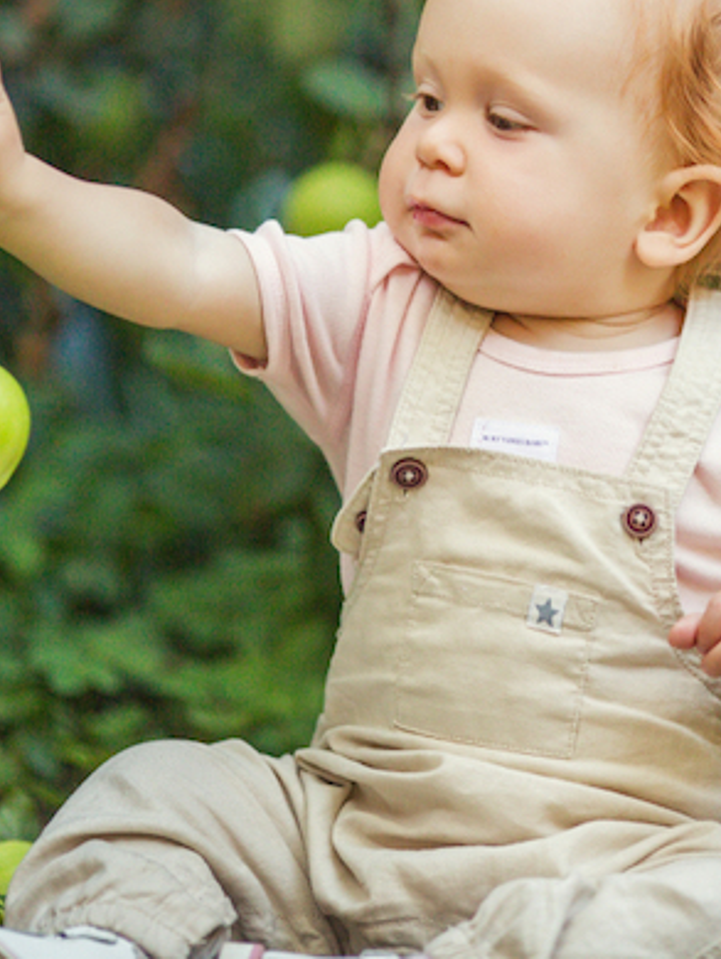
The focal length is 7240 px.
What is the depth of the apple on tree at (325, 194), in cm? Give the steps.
Edge pixels: (281, 207), (379, 207)
Real span ~ 4.8 cm
Span in the image = 379 - 281 = 98 px
Depth = focal length * real span / span in the image = 7240 * 4.8 / 98 = 354.6 cm
